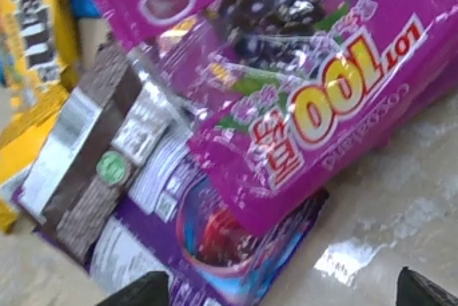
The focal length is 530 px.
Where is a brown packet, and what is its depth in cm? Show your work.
Position in the image: (112, 120)
Endpoints: (54, 124), (133, 175)
Size in pixels = √((133 - 54)² + (175 - 124)²) = 94 px
Real size ≈ 5.2 cm
Depth = focal length × real size / size in pixels = 530 × 5.2 / 94 = 29.3 cm
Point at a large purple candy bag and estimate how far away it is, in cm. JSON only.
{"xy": [342, 20], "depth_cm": 20.5}
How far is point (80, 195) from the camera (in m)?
0.29
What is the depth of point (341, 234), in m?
0.27
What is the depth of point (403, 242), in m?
0.26
